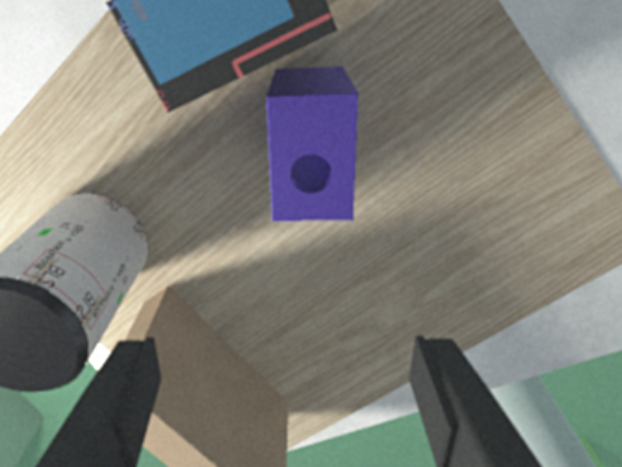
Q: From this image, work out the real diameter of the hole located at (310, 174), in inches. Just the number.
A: 0.8
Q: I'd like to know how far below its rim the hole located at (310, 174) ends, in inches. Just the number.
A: 0.3
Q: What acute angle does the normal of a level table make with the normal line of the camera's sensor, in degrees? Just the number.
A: 28
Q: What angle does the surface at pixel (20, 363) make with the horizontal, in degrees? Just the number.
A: 0
